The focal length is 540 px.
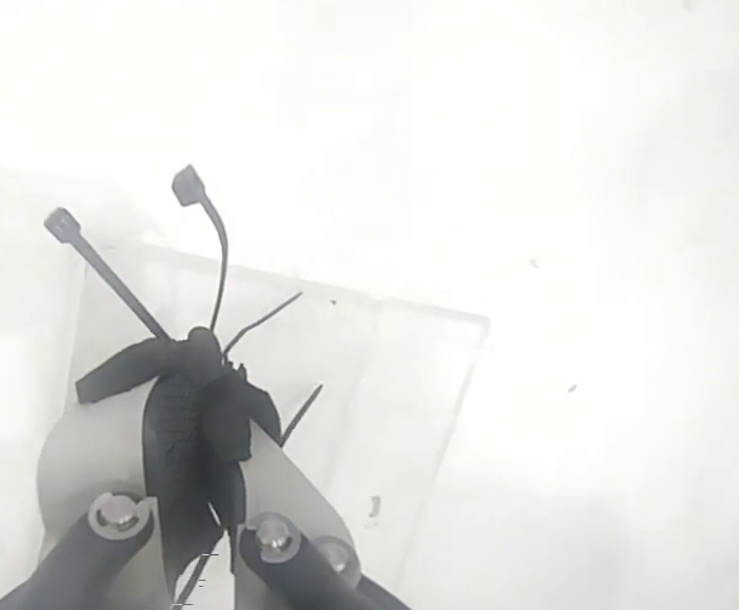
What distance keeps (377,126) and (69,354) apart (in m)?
0.104

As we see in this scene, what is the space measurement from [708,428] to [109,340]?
0.724 feet

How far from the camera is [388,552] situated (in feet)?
0.612

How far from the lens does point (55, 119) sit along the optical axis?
12.5cm

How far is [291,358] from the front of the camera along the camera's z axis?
0.161m

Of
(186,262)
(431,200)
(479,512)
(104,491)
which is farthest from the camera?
(479,512)

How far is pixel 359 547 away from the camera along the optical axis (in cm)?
18.1

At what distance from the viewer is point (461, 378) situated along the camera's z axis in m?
0.189

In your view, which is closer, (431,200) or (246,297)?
(246,297)

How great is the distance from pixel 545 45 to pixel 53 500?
17.6 centimetres

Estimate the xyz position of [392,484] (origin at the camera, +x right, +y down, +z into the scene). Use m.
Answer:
(0.006, 0.061, 0.183)

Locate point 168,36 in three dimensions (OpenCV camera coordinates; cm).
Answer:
(-5.1, -6.5, 13.6)

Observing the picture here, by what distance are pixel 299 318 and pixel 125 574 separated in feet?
0.314

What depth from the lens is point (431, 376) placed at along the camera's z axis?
0.184 metres

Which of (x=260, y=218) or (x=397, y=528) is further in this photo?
(x=397, y=528)

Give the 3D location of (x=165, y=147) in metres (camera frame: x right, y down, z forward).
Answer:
(-0.053, -0.040, 0.138)

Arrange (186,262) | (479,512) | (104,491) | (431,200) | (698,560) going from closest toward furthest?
(104,491) < (186,262) < (431,200) < (479,512) < (698,560)

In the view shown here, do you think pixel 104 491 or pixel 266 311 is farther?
pixel 266 311

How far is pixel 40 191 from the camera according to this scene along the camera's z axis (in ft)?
0.407

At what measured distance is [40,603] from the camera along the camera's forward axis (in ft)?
0.205

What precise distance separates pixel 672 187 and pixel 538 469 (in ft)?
0.322

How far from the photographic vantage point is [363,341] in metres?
0.171

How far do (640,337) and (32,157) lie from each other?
20.0 centimetres
